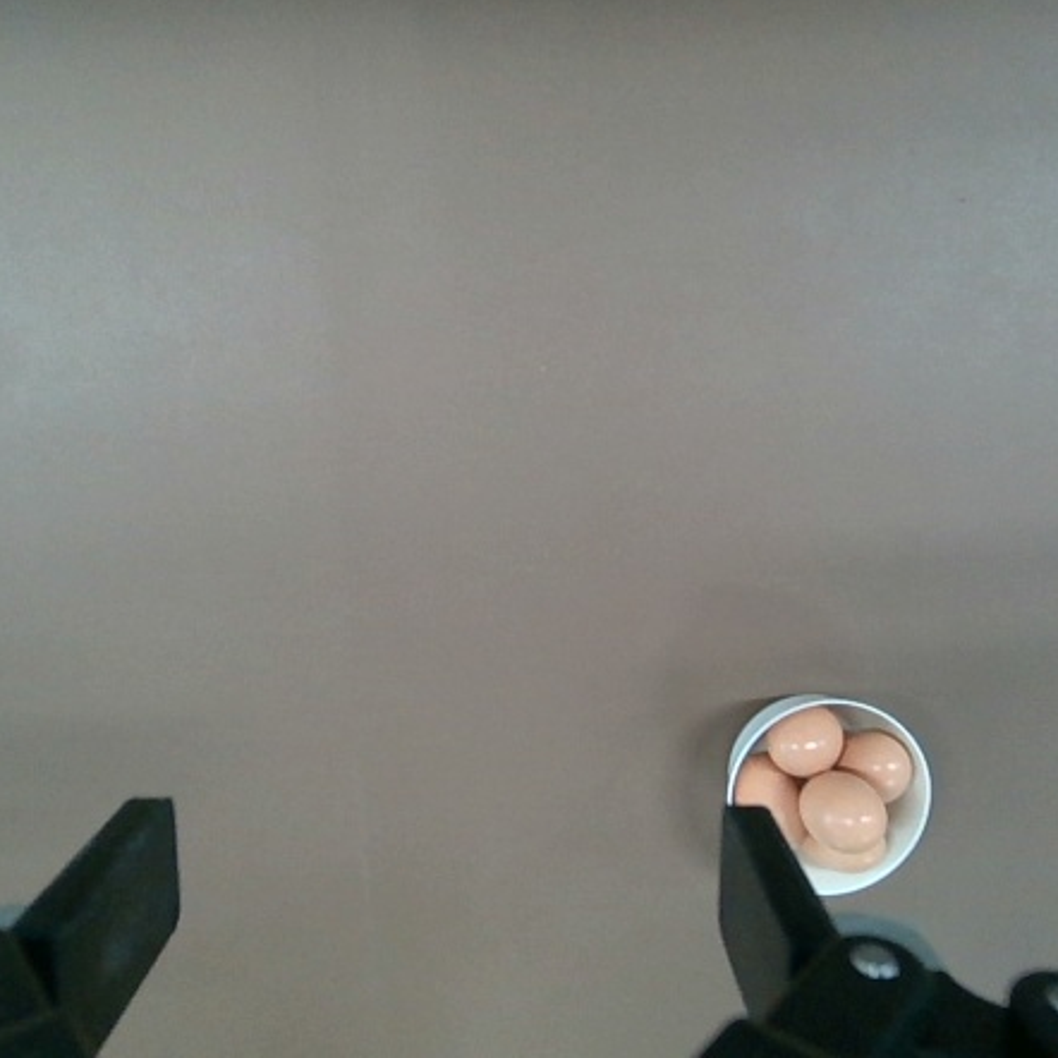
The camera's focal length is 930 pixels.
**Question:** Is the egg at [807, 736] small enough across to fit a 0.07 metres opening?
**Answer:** yes

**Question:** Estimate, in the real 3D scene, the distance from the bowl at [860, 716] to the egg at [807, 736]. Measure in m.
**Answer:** 0.047 metres

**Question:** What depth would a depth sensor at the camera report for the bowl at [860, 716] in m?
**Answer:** 0.553 metres

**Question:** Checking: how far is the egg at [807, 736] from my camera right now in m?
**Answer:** 0.529 metres

